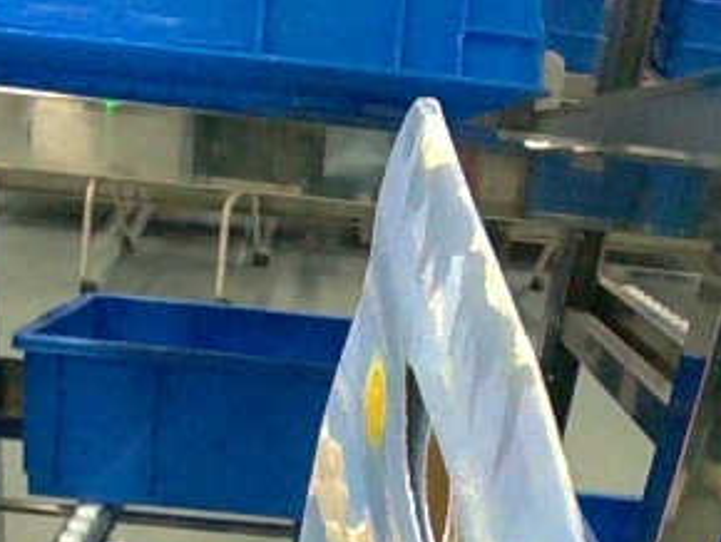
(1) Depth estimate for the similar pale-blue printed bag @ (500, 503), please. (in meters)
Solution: 0.081
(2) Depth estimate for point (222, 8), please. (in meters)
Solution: 0.464
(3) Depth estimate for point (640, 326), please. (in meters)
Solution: 1.059
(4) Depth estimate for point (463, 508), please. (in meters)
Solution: 0.086
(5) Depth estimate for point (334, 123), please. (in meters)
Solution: 0.461
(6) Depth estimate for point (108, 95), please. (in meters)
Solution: 0.493
